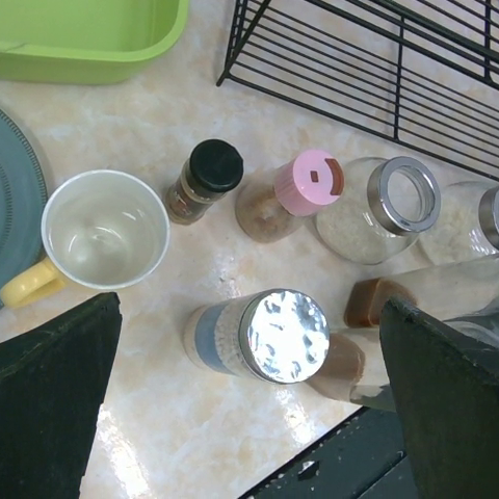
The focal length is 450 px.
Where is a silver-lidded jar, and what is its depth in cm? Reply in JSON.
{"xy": [371, 224], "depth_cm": 39.4}
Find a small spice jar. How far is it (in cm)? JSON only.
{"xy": [255, 337], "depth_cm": 26.4}
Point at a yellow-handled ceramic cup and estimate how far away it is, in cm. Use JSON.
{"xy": [104, 215], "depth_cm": 36.2}
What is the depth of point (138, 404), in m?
0.375
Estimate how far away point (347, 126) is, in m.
0.512
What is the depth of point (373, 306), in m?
0.427
